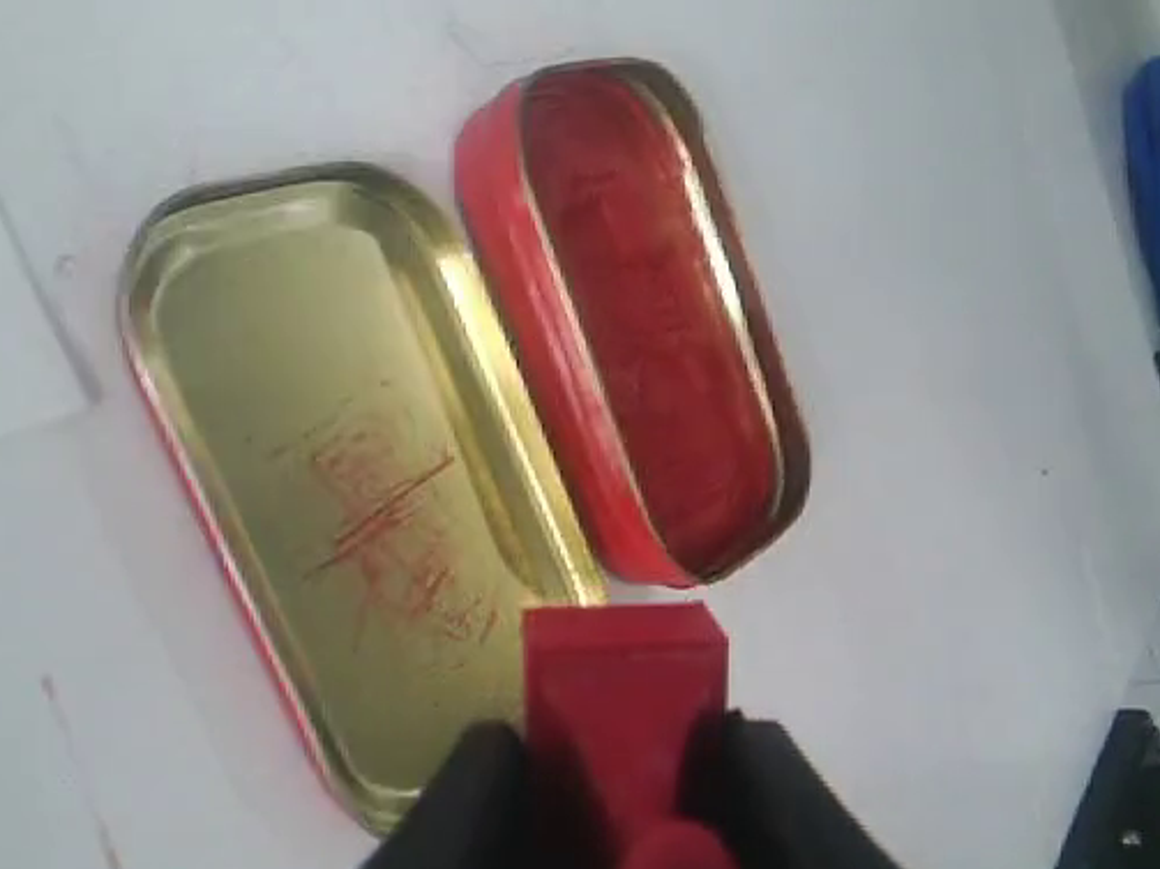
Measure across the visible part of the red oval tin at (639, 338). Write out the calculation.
Physical size ≈ 13.4 cm
Edge pixels: (546, 69), (721, 575)
Size in pixels = √((721 − 546)² + (575 − 69)²) = 535 px
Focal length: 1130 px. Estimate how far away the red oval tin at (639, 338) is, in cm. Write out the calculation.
Depth = focal length × physical size ÷ size in pixels = 1130 × 13.4 ÷ 535 = 28.3 cm
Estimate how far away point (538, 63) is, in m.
0.306
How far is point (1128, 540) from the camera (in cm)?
61.6
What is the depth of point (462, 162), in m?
0.270
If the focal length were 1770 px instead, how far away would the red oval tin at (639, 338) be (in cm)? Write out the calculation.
Depth = focal length × physical size ÷ size in pixels = 1770 × 13.4 ÷ 535 = 44.3 cm
